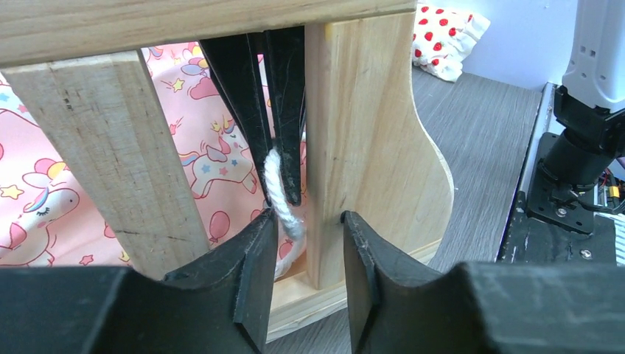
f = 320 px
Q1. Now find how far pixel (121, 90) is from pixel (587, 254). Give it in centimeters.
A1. 45.6 centimeters

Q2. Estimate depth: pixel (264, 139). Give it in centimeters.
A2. 12.3 centimeters

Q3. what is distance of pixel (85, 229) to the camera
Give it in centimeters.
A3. 18.1 centimeters

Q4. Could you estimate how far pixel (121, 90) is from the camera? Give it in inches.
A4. 2.8 inches

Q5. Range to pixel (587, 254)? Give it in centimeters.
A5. 34.8 centimeters

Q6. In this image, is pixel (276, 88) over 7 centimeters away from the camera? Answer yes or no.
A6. yes

